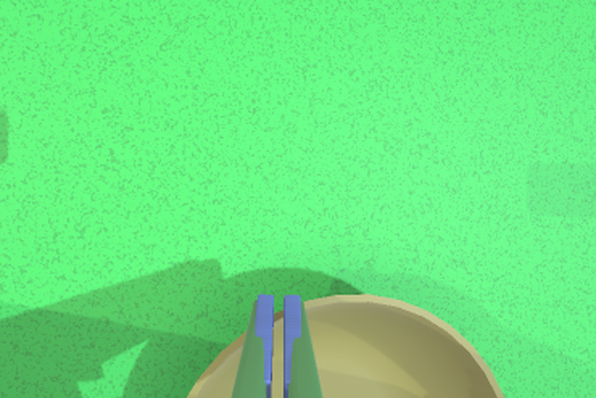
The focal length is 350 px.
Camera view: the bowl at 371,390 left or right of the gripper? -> right
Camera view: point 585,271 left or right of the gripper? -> right
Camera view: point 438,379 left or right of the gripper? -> right
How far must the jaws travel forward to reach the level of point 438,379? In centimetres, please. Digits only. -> 2.1
